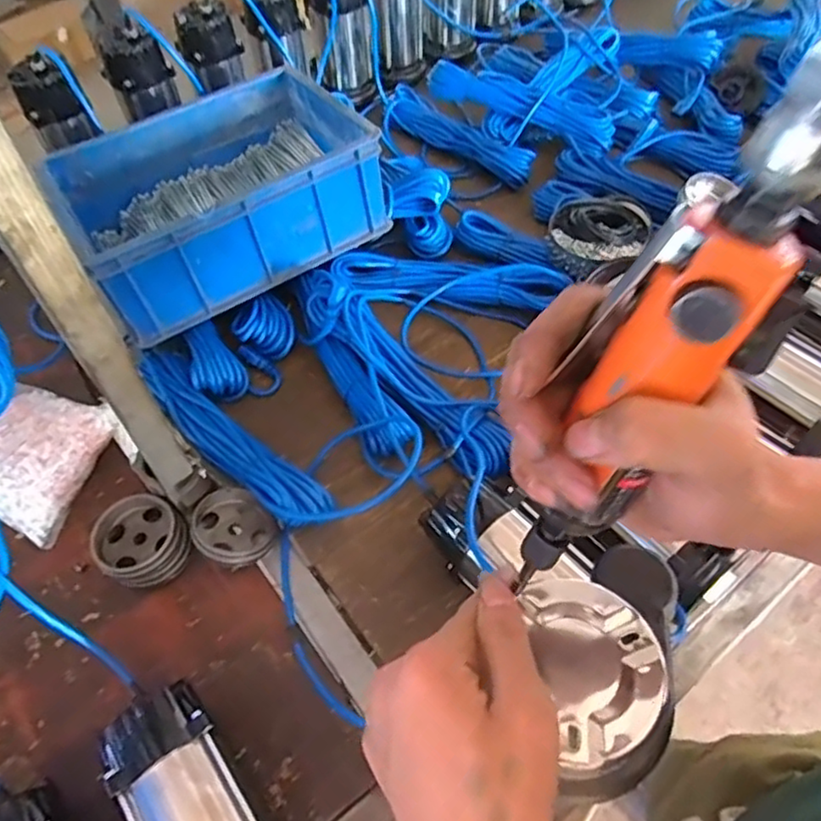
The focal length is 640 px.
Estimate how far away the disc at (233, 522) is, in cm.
70.5
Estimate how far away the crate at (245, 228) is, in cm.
90.1
